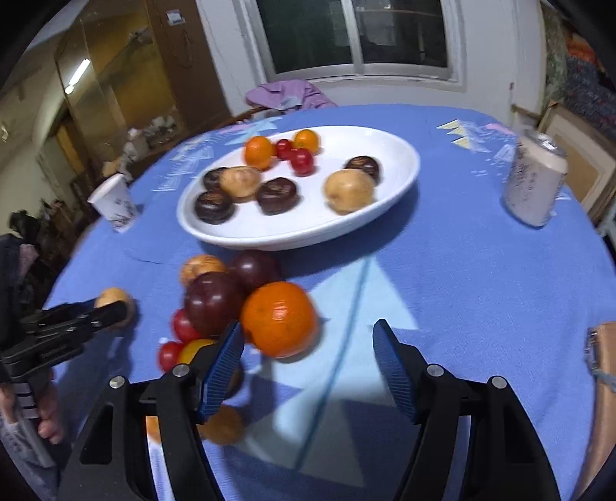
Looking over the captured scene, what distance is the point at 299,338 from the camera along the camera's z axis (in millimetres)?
125

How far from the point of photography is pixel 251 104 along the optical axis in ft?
3.121

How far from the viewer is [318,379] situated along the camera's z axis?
0.132 meters

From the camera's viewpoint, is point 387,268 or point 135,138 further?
point 135,138

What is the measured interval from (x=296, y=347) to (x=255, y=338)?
0.077ft

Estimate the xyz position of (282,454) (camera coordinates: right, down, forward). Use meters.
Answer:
(-0.016, 0.111, 0.103)

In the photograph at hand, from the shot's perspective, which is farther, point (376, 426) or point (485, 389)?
point (376, 426)

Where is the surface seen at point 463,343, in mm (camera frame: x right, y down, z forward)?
(100, 52, 124)

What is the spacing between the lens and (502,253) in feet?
0.517

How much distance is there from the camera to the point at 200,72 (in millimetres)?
886

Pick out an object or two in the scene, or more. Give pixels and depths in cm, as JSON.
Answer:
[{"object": "big orange", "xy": [279, 319], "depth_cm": 12.3}]

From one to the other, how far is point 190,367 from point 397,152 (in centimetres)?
26.5

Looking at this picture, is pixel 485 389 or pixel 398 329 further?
pixel 398 329

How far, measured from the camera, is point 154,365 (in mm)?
153

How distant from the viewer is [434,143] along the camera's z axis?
0.290 m

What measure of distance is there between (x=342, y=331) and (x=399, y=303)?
4.4 centimetres

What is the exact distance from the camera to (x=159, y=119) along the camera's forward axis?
3.889ft

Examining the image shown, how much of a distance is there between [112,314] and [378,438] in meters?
0.224
